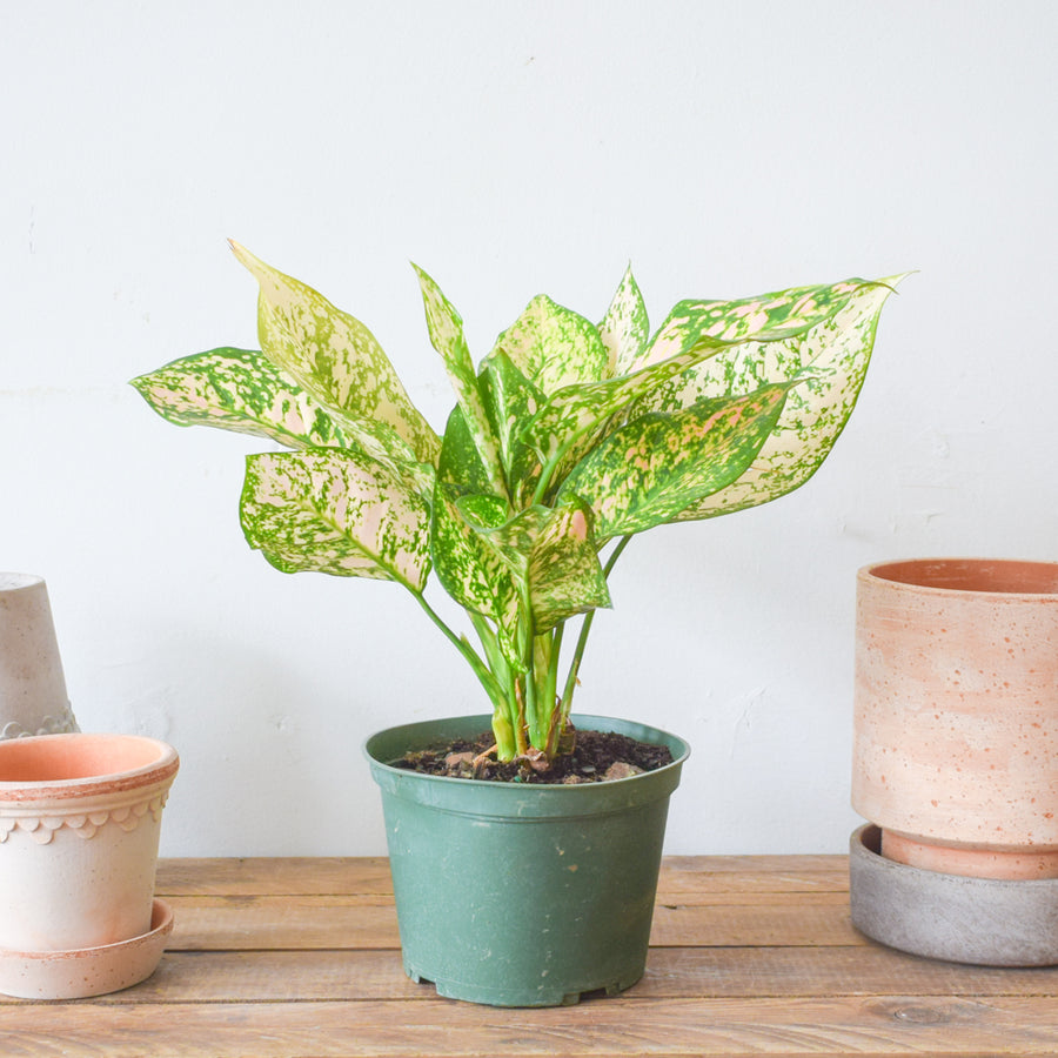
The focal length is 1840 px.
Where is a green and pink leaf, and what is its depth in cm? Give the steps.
Location: (333, 357)
Edges: (232, 247), (436, 456)
Apparent size = √((436 − 232)² + (456 − 247)²) = 292 px
Actual size ≈ 13.9 cm
Depth = focal length × actual size / apparent size = 1840 × 13.9 / 292 = 87.6 cm
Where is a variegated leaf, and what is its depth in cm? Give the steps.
Location: (680, 354)
Edges: (527, 443), (854, 281)
Apparent size = √((854 − 527)² + (443 − 281)²) = 365 px
Actual size ≈ 16.7 cm
Depth = focal length × actual size / apparent size = 1840 × 16.7 / 365 = 84.2 cm
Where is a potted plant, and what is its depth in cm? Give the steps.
Location: (522, 561)
Edges: (475, 996), (546, 296)
Apparent size = √((546 − 475)² + (996 − 296)²) = 704 px
Actual size ≈ 33.8 cm
Depth = focal length × actual size / apparent size = 1840 × 33.8 / 704 = 88.3 cm
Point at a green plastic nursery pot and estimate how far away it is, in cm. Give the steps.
Location: (522, 871)
Edges: (388, 838), (651, 902)
Apparent size = √((651 − 388)² + (902 − 838)²) = 271 px
Actual size ≈ 13.2 cm
Depth = focal length × actual size / apparent size = 1840 × 13.2 / 271 = 89.6 cm
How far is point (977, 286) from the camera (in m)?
1.13
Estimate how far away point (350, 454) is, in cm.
88.0
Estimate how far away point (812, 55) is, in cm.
111.8
